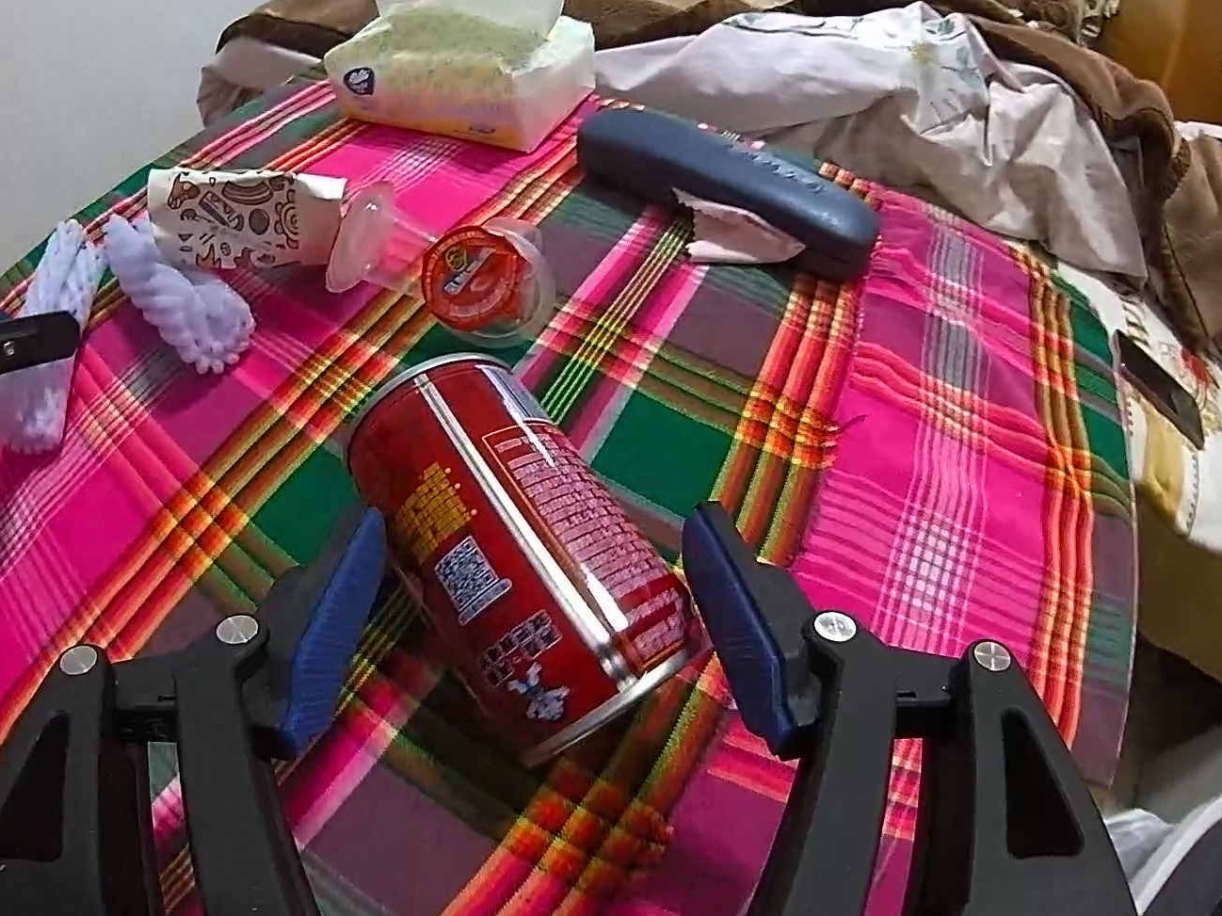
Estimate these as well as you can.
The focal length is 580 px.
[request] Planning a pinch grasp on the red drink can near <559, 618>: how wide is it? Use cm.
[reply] Approximately 4.5 centimeters.
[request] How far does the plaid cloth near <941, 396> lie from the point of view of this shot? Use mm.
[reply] It's roughly 180 millimeters from the lens.
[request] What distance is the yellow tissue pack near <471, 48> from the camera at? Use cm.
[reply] Roughly 26.6 centimeters from the viewpoint.
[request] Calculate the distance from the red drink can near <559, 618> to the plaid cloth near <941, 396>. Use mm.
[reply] 176 millimeters
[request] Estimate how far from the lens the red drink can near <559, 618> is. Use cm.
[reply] The camera is 9.7 centimeters from the red drink can near <559, 618>.
